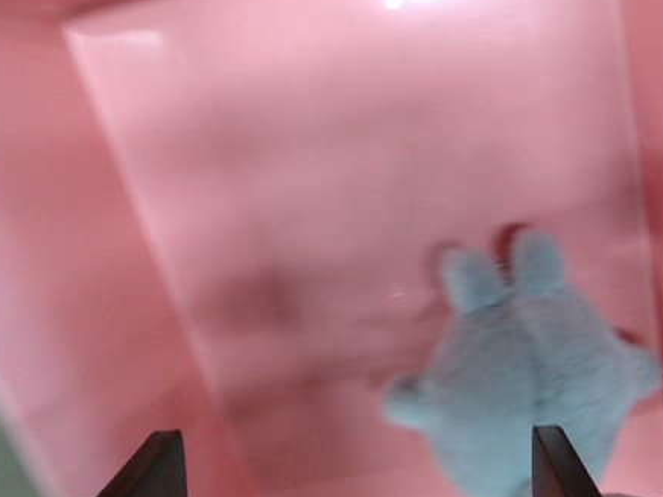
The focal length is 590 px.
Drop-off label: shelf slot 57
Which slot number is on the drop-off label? The drop-off label says slot 57.
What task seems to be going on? Picking up a plush toy
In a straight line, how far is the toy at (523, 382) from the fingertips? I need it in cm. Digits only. 8.8
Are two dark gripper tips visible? Yes, at the bottom edge.
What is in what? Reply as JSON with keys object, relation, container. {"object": "blue-grey plush toy", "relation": "in", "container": "pink bin"}
